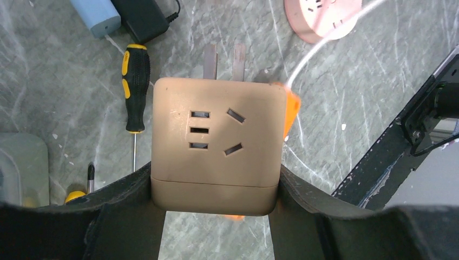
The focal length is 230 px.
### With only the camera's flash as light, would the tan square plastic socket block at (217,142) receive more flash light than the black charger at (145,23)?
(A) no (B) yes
(B) yes

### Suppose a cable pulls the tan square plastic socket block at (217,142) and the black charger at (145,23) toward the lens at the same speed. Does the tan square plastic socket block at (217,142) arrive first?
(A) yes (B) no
(A) yes

